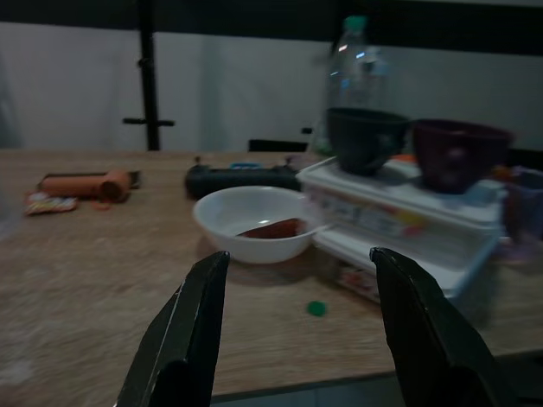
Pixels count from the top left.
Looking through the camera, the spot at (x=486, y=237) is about 32 centimetres away.
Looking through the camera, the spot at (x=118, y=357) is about 28 centimetres away.
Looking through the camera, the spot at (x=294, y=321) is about 33 centimetres away.
